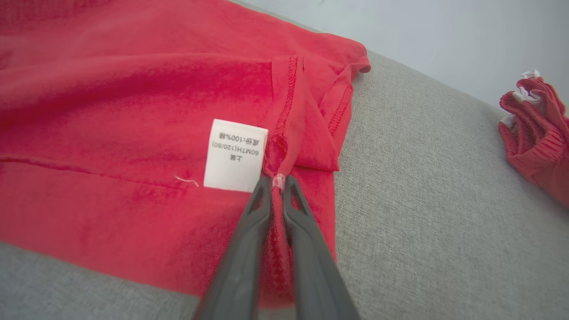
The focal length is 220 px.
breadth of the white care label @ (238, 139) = 1 inch
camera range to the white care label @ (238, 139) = 4 inches
